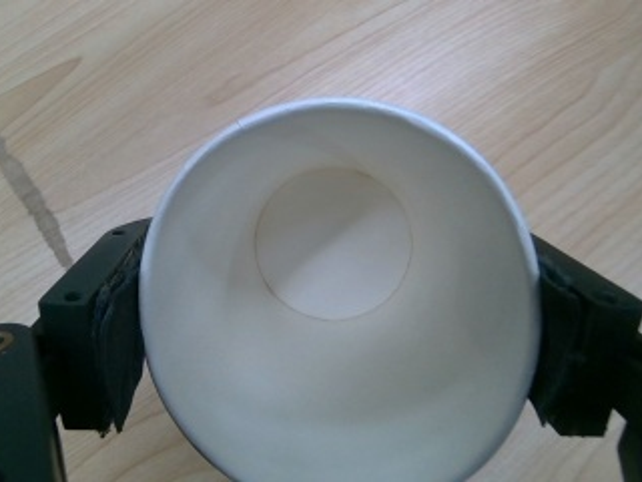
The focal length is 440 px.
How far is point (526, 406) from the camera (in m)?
0.175
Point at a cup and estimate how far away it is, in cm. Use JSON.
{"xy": [336, 302], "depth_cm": 11.9}
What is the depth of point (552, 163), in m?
0.190
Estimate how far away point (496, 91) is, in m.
0.195
